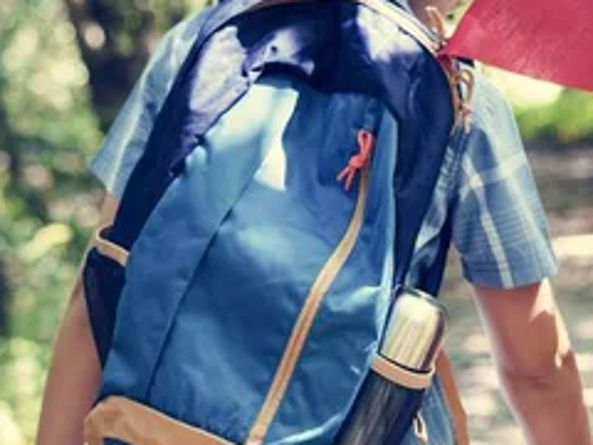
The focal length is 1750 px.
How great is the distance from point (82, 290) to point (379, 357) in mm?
511

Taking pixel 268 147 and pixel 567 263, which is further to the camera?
pixel 567 263

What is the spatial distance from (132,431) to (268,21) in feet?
1.87

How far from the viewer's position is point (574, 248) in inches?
490

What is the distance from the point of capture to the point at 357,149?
2.20 metres

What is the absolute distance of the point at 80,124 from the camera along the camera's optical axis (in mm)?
12310

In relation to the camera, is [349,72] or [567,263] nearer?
[349,72]

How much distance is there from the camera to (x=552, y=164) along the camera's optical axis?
17.7 metres

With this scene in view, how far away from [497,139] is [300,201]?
0.35 meters

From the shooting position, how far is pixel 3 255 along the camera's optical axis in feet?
26.8

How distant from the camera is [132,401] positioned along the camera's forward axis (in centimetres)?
219

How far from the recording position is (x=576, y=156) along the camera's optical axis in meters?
18.0

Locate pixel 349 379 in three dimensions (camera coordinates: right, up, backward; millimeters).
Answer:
(65, -193, -2153)

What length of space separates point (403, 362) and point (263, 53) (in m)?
0.44

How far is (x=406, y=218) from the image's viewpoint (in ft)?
7.29

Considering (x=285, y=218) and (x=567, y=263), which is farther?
(x=567, y=263)

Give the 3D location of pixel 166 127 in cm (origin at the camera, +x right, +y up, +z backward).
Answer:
(-17, 12, -227)

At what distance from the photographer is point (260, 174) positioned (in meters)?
2.19

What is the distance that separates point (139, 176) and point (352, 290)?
34 cm

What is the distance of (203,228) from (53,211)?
828 centimetres

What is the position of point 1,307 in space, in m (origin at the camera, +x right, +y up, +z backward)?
(-1.38, -0.40, -8.25)
